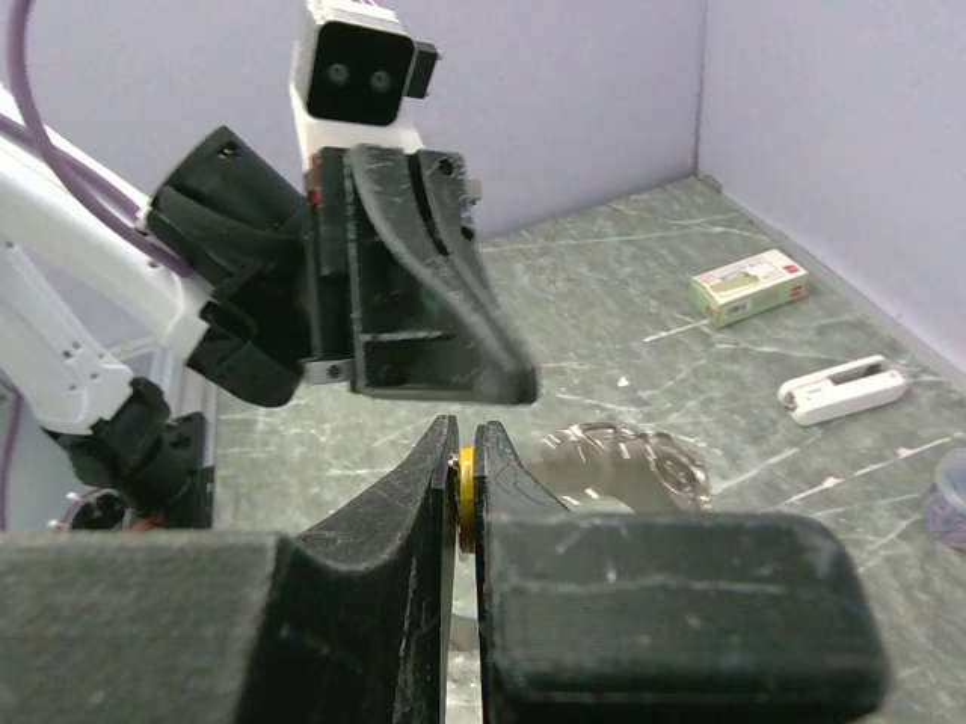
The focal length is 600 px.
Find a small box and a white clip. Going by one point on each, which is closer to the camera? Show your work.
Small box: at (752, 285), depth ≈ 63.5 cm
White clip: at (856, 385), depth ≈ 53.3 cm
Compare the depths: 53.3 < 63.5
Closer to the camera: white clip
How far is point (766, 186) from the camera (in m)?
0.763
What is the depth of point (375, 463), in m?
0.595
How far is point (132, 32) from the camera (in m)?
0.593
